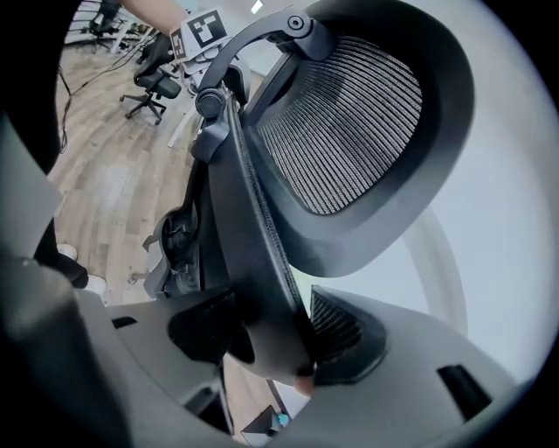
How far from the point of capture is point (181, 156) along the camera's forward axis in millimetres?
1185

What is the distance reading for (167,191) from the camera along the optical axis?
0.915 m

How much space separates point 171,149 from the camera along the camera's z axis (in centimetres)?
111.5
